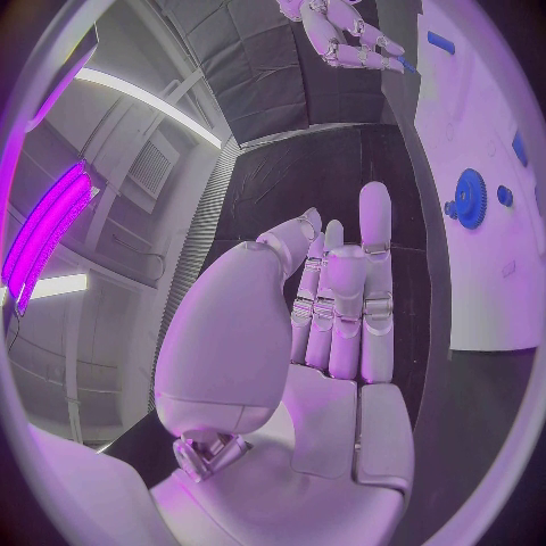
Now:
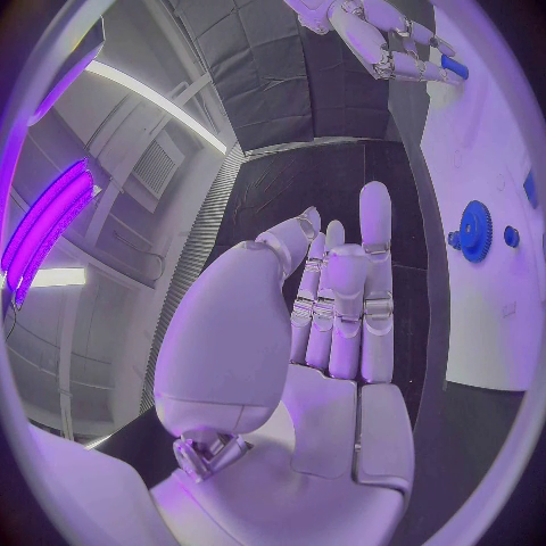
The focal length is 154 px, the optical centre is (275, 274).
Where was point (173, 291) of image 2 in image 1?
[175, 289]
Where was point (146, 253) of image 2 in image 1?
[146, 254]
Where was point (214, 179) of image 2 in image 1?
[210, 174]
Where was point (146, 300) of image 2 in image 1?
[148, 301]
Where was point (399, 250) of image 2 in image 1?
[398, 232]
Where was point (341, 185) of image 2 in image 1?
[338, 171]
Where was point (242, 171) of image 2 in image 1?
[238, 164]
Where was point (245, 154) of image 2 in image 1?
[240, 146]
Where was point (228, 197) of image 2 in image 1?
[225, 191]
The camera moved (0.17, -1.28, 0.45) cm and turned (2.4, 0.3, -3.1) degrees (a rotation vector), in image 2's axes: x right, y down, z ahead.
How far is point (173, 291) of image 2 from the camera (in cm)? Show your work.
Same point in image 1: (175, 289)
Lens distortion: too large to triangulate
Estimated depth ≈ 126.9 cm
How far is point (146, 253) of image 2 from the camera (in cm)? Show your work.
Same point in image 1: (146, 254)
Lens distortion: too large to triangulate
Estimated depth ≈ 137.5 cm
